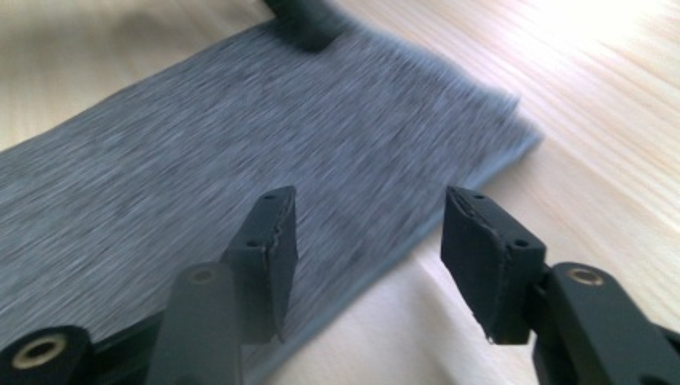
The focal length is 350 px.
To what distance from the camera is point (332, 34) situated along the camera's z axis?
0.631 feet

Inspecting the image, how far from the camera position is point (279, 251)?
0.078 m

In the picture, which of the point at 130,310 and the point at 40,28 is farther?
the point at 40,28

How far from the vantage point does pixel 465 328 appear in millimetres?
117

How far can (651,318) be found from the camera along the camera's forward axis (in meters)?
0.116

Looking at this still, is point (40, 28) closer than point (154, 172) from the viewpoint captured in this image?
No

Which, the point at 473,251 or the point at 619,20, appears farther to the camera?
the point at 619,20

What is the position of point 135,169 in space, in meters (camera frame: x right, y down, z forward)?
(-0.094, -0.011, 0.161)

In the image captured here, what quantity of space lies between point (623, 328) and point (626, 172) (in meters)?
0.128

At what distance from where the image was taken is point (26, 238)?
14.3 centimetres

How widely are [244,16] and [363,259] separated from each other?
7.18 inches

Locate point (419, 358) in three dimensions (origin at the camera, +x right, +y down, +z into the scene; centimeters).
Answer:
(2.6, 5.4, 11.3)

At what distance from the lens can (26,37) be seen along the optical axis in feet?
0.738

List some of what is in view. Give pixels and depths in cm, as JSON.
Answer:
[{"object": "towel", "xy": [201, 161], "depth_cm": 16.0}]

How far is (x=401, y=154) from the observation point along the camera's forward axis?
0.155m

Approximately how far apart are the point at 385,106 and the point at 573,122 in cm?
8.9

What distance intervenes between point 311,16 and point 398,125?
75 millimetres

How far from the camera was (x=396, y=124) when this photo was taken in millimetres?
165
